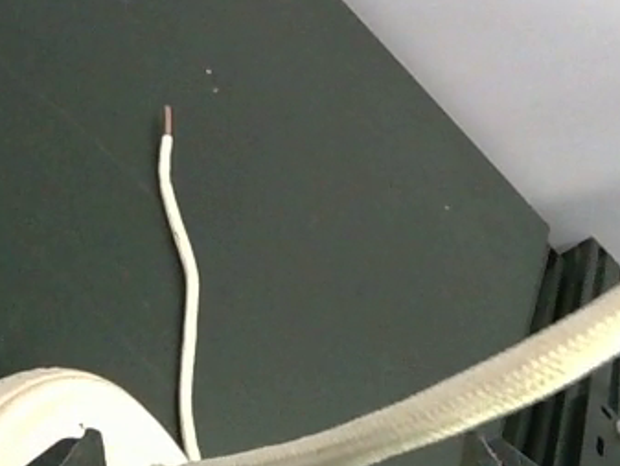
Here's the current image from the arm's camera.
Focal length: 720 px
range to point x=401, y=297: 42 centimeters
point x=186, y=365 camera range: 29 centimeters
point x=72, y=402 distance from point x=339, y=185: 27 centimeters
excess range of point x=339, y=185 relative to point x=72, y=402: 24 centimeters
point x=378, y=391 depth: 37 centimeters
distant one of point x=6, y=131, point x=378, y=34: point x=378, y=34
